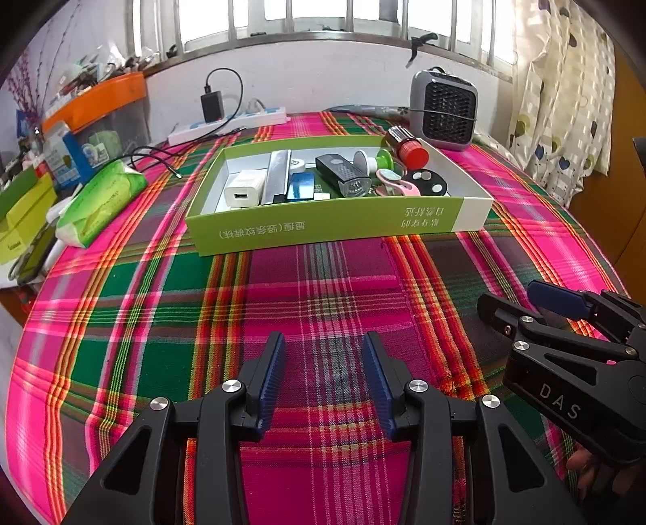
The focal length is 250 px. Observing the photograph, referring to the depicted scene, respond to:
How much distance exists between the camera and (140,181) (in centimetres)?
24.9

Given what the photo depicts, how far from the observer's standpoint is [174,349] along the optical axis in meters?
0.122

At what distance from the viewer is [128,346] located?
0.120 metres

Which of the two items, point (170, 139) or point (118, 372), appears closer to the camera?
point (118, 372)

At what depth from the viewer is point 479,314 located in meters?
0.134

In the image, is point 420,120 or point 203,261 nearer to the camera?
point 203,261

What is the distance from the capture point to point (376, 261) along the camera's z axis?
0.166 meters

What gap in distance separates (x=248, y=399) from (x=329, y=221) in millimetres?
123

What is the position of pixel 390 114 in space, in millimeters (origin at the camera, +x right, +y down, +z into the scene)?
(146, -347, 442)

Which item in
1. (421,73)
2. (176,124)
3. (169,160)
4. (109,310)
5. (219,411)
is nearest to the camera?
(219,411)

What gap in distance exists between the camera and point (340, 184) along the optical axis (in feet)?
0.659

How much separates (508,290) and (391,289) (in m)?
0.095

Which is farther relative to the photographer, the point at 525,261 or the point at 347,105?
the point at 347,105

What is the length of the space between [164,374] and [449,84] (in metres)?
0.463

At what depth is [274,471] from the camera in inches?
3.26

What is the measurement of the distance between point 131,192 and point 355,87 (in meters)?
0.528

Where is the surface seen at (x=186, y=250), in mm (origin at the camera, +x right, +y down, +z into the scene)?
(-108, -19, 176)

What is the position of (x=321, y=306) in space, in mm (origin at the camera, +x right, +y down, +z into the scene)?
(0, 18, 143)

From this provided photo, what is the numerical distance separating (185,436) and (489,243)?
0.789 feet

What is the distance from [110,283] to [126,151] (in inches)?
18.51

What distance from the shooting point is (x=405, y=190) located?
0.619ft

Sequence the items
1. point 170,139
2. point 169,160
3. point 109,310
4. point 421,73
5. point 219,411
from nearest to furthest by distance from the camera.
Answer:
point 219,411
point 109,310
point 421,73
point 169,160
point 170,139

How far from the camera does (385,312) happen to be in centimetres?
13.9
